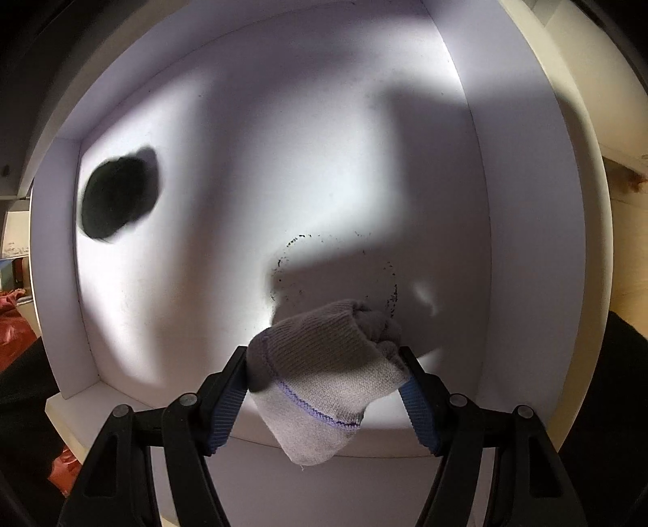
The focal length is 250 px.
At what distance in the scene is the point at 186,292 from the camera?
0.479 ft

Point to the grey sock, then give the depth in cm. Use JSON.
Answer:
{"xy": [319, 365], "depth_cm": 9.2}

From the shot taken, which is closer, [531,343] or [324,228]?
[531,343]

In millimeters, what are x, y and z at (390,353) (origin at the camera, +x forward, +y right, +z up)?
(96, 28, -29)

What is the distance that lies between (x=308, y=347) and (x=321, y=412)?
0.091 ft

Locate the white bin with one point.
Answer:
[527,243]

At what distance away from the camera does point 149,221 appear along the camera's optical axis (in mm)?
144

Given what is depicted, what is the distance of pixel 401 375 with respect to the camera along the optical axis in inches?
3.48

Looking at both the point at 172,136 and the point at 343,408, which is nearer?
the point at 343,408

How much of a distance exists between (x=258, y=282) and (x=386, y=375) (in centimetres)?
8.3

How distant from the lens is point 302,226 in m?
0.124

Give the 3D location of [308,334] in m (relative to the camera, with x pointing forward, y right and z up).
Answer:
(0.096, -0.005, -0.020)

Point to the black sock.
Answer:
(117, 195)

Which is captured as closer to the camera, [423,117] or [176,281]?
[423,117]

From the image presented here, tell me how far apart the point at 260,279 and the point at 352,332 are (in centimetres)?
6.4

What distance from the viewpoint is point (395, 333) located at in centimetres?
11.1

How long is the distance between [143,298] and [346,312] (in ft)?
0.524

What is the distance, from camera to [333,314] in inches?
3.94

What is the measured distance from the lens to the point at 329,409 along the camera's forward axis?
9.0 centimetres

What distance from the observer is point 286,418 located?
95mm
